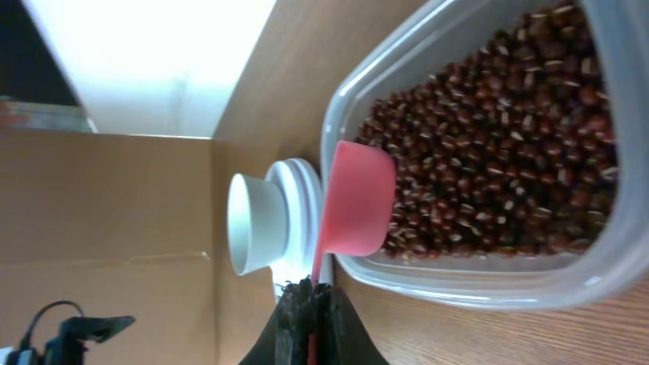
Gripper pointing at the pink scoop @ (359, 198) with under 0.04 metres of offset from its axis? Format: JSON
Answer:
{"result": true}
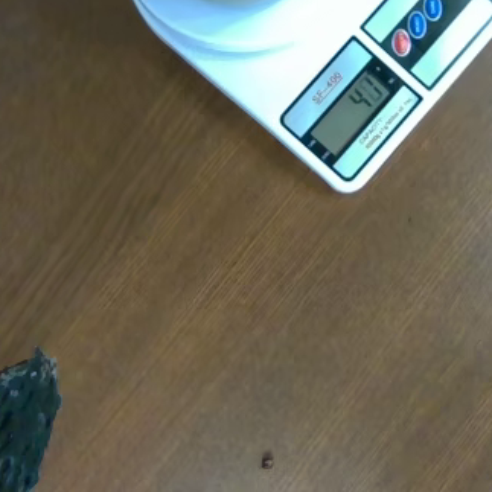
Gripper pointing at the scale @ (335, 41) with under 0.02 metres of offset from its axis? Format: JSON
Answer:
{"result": false}
